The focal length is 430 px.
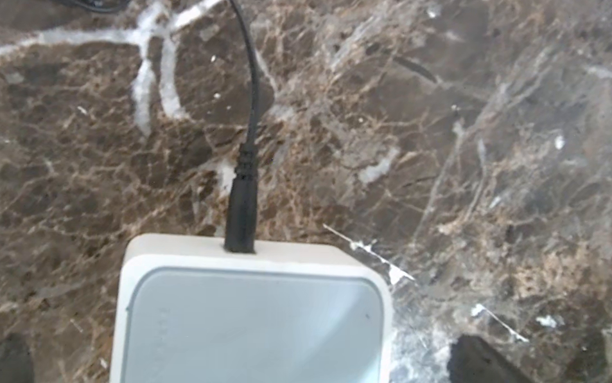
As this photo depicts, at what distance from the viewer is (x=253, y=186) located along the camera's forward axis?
12.4 cm

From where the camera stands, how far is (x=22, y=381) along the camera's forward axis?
9.0 cm

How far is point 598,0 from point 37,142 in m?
0.192

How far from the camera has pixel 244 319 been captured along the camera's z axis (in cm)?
10.5

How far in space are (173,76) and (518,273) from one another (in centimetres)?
13.0

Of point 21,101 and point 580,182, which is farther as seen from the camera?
point 580,182

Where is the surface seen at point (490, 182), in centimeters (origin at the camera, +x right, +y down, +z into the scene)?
(6.0, -0.4, 15.6)

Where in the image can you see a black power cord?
(241, 209)

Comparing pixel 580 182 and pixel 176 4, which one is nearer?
pixel 176 4

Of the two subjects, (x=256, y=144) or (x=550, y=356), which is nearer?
(x=256, y=144)

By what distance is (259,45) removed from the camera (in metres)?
0.124

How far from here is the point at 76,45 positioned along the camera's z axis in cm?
10.6

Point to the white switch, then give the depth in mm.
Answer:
(244, 373), 107 mm

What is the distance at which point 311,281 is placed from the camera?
109 millimetres

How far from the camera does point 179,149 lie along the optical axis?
0.120 meters

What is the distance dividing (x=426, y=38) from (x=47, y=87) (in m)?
0.116

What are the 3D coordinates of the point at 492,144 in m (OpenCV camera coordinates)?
(0.061, -0.016, 0.155)

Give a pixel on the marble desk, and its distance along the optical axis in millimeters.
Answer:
(498, 66), 153 millimeters

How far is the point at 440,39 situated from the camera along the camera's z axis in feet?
0.473

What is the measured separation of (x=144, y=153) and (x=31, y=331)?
0.173ft
